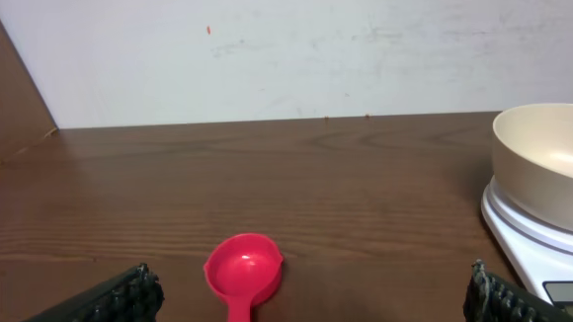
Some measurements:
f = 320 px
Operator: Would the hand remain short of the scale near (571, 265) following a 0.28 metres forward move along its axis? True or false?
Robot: false
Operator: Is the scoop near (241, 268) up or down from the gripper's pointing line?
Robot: down
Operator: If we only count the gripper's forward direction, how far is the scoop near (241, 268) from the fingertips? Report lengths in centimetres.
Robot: 16.0 centimetres
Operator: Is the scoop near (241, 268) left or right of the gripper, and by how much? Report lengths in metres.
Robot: left: 0.069 metres
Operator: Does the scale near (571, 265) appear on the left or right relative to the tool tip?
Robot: right
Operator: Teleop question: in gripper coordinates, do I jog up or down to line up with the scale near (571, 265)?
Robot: down
